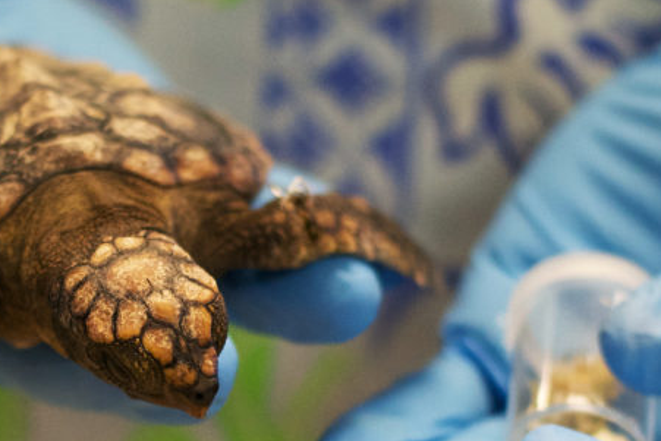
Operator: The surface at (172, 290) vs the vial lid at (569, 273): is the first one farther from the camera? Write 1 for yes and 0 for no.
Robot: 0
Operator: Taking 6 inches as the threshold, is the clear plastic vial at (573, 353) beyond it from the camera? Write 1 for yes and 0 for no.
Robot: 1
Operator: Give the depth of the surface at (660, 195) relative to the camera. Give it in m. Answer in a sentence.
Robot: The estimated depth of the surface at (660, 195) from the camera is 0.241 metres.
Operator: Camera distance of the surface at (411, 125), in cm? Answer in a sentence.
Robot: The depth of the surface at (411, 125) is 27.3 centimetres.
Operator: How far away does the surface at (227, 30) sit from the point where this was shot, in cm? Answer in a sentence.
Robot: The camera sees the surface at (227, 30) at a depth of 27.6 centimetres.
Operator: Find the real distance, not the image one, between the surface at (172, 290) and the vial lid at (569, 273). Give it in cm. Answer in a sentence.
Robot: The segment joining the surface at (172, 290) and the vial lid at (569, 273) has a length of 7.7 centimetres.
